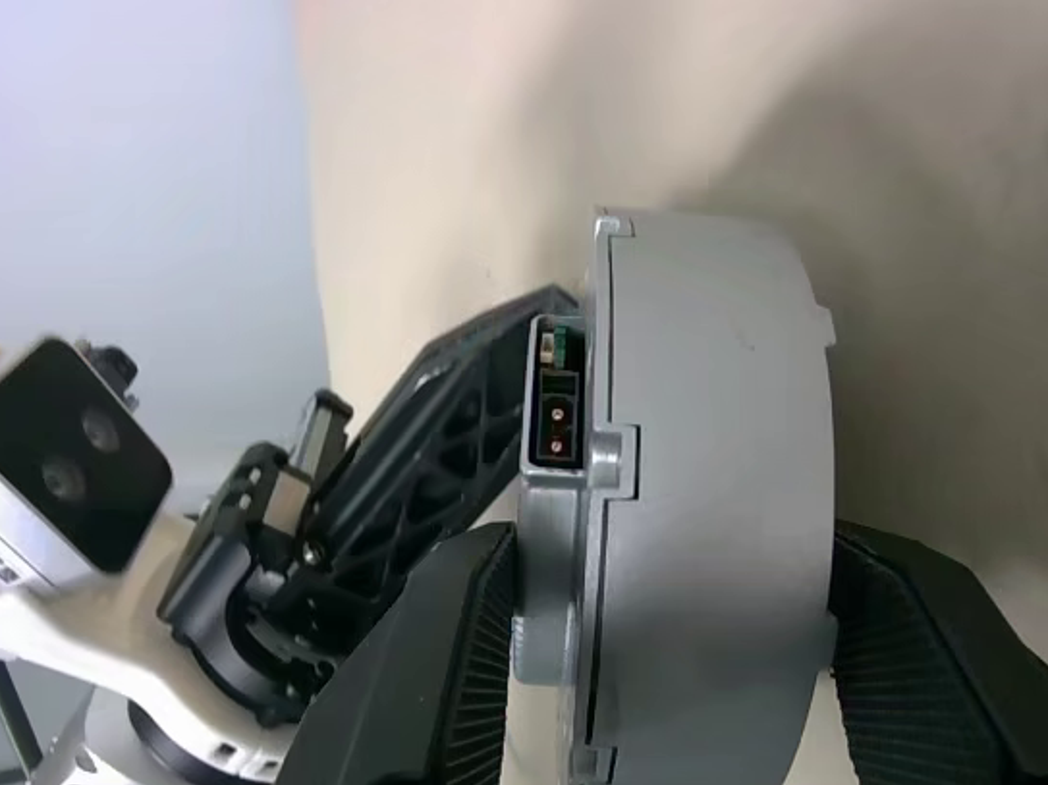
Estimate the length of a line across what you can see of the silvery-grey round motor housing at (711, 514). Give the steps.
True span ≈ 3.6 cm
Edge pixels: (520, 514), (832, 514)
Span in the image = 832 - 520 = 312 px
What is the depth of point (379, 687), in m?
0.07
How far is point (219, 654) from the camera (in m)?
0.15
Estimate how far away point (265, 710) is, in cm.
15.2
